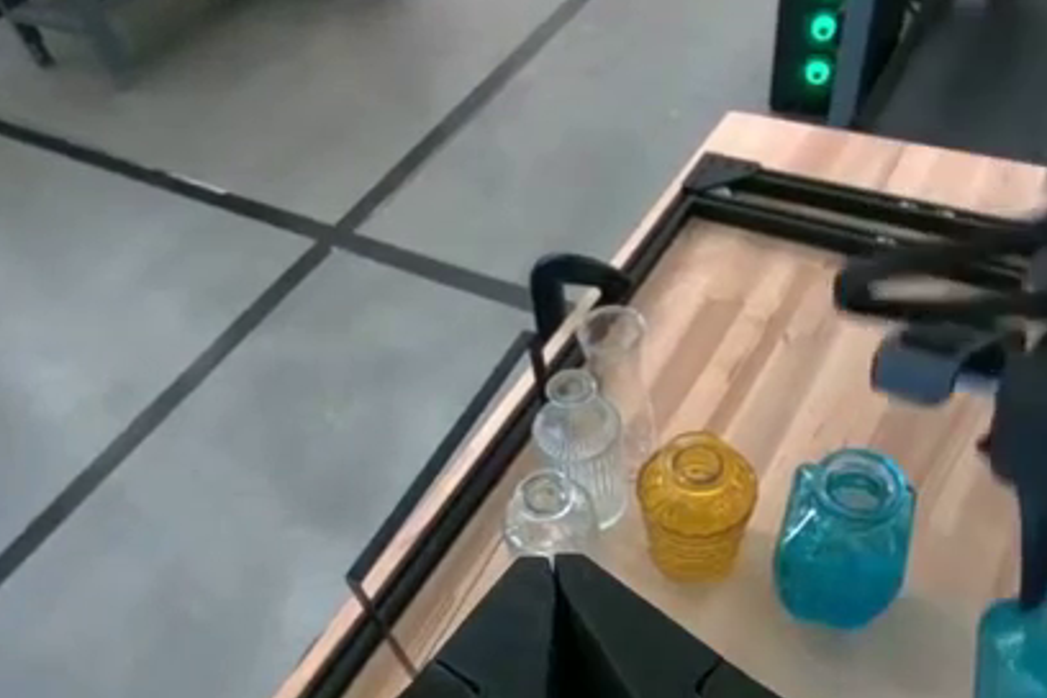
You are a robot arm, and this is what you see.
Set the gripper width for the amber-yellow vase: how wide is it in cm? 6 cm wide.
From this vantage point, how far off is the amber-yellow vase in cm? Maybe 49 cm.
